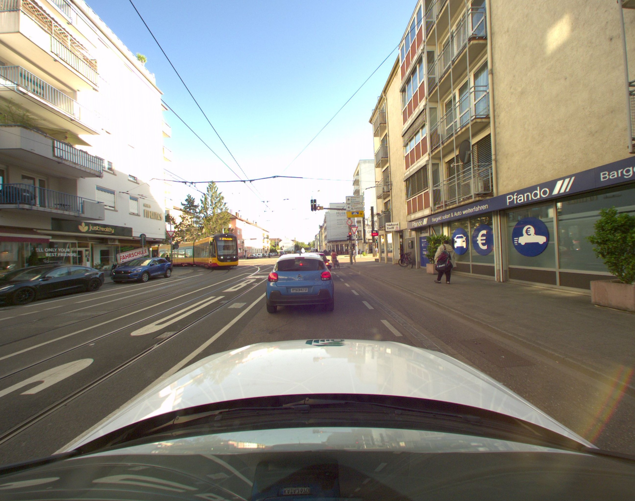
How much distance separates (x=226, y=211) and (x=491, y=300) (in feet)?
208

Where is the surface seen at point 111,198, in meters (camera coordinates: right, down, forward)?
(-15.87, -3.80, 17.95)

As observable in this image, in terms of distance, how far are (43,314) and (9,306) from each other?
4.26 meters

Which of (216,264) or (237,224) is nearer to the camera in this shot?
(216,264)

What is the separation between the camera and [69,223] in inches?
579

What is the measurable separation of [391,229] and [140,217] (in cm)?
2137

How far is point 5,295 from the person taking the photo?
8.67m

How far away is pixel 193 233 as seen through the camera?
56.9 m

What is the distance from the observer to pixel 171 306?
707cm

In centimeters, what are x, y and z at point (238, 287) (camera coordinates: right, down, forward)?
(-363, 166, 1037)

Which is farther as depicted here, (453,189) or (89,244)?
(89,244)

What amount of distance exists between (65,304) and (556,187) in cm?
1551

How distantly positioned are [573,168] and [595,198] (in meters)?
2.38

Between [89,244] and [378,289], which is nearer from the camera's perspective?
[378,289]

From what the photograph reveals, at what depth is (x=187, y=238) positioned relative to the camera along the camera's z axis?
5566 cm

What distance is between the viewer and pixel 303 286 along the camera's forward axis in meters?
5.67

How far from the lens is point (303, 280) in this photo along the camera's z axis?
5679mm

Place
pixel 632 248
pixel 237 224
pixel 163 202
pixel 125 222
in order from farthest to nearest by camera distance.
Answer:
pixel 237 224 > pixel 163 202 > pixel 125 222 > pixel 632 248

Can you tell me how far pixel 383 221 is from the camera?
63.1 feet

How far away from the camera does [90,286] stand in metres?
11.8

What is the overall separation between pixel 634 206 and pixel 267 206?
18.9 m

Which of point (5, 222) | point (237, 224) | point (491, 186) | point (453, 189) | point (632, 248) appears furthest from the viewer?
point (237, 224)

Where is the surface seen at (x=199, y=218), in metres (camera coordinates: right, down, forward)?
(-30.53, -7.40, 58.98)
